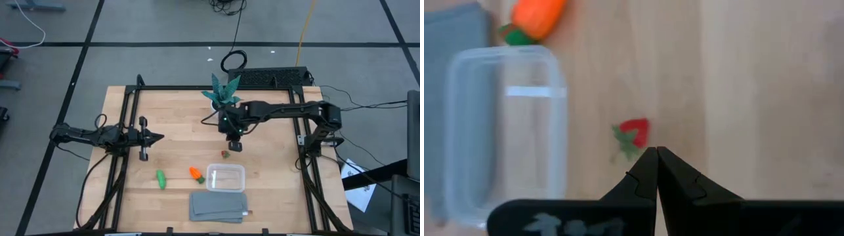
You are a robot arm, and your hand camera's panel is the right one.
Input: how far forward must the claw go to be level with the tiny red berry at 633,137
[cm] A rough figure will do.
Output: About 10 cm
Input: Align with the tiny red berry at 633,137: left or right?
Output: Left
